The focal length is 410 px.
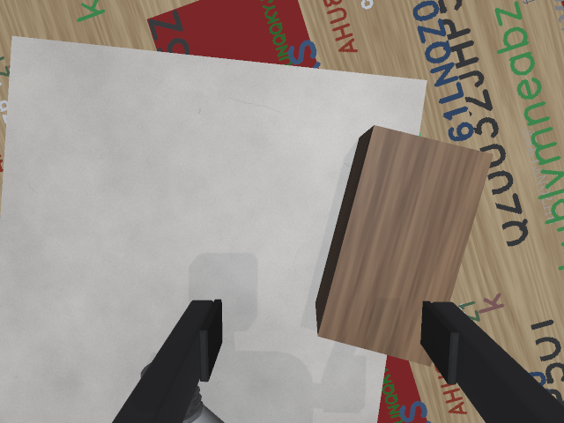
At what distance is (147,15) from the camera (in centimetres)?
21.9

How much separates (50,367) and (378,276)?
0.194m

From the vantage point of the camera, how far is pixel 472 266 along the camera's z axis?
21.9cm

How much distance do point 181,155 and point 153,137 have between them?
18 millimetres

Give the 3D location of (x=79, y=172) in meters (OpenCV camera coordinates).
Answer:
(-0.111, -0.021, 0.225)

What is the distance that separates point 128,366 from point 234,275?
0.081 metres

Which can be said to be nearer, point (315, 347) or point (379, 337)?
point (379, 337)

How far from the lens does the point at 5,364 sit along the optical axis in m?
0.236

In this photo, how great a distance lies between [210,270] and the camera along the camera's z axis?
0.224 meters

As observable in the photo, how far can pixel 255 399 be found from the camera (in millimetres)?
228

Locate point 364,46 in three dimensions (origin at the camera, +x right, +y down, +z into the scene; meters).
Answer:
(0.043, -0.086, 0.214)

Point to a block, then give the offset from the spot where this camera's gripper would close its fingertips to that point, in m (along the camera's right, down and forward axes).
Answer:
(397, 240), offset (0.035, -0.023, 0.040)

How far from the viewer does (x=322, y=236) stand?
21.9cm

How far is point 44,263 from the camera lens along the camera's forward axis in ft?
0.754

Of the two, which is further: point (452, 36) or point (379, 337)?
point (452, 36)

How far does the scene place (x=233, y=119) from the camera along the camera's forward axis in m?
0.217

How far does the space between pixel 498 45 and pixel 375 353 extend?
17.3 cm

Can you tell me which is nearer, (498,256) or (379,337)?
(379,337)
